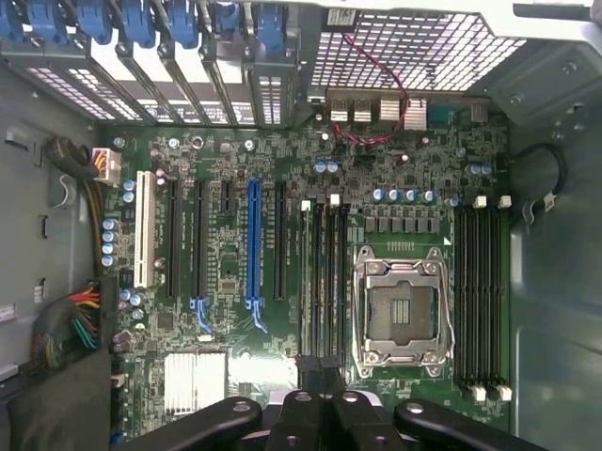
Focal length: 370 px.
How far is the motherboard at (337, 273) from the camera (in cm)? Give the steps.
Physical span ≈ 30.7 cm
Opposite edges: (119, 278), (507, 270)
Span in pixels = √((507 - 119)² + (278 - 270)²) = 388 px
Depth = focal length · physical span / span in pixels = 370 · 30.7 / 388 = 29.3 cm
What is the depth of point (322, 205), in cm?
28.0
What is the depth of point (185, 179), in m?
0.290
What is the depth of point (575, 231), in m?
0.241
